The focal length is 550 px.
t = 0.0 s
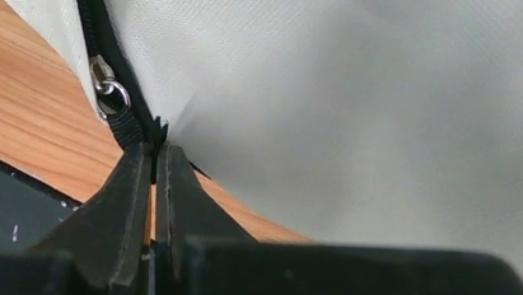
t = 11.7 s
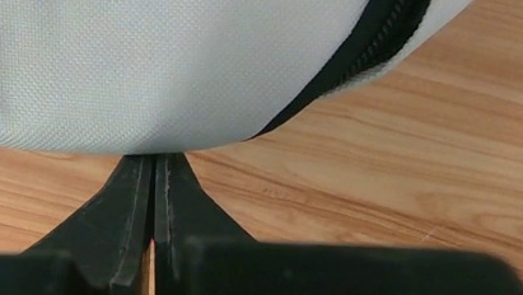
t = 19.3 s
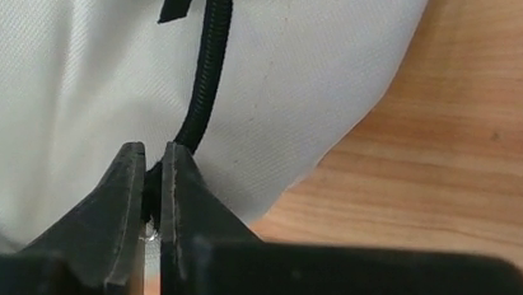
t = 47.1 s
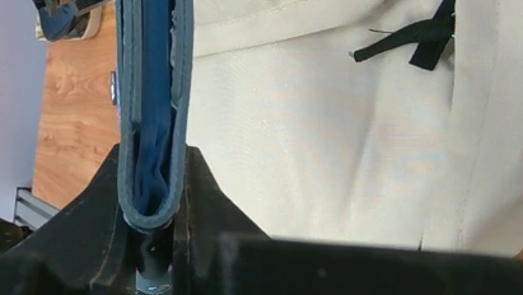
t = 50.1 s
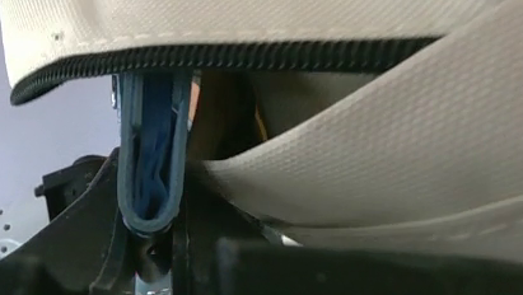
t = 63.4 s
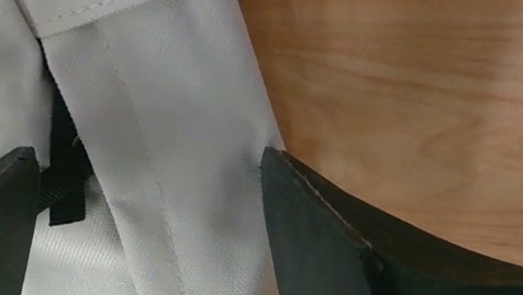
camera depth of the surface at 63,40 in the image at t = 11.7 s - 11.7 centimeters
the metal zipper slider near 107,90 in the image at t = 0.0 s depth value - 17.3 centimeters
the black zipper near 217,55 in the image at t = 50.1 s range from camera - 10.3 centimeters
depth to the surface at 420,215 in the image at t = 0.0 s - 19.1 centimeters
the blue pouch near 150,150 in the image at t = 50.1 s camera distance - 10.7 centimeters
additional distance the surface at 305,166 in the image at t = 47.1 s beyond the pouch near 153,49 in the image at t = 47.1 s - 20.0 centimeters
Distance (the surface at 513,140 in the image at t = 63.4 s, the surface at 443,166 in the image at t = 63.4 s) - 1.7 centimeters
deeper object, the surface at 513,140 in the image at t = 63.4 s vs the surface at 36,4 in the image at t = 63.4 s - the surface at 513,140 in the image at t = 63.4 s
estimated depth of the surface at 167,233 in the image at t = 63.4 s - 14.6 centimeters
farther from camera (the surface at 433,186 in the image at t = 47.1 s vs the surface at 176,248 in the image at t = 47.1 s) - the surface at 433,186 in the image at t = 47.1 s
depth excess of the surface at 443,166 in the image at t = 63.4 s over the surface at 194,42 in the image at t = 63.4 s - 2.5 centimeters
